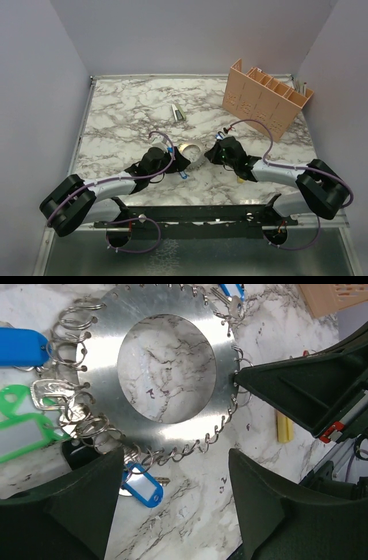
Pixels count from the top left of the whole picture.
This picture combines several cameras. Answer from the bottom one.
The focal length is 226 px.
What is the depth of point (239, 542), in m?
0.284
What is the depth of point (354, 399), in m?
0.166
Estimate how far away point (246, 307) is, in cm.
29.8
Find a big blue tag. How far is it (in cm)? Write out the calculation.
Position in the image: (20, 347)
Endpoints: (22, 367), (27, 329)
Size in pixels = √((27 - 22)² + (367 - 329)²) = 38 px
Actual size ≈ 2.2 cm
Depth = focal length · actual size / size in pixels = 226 · 2.2 / 38 = 13.1 cm
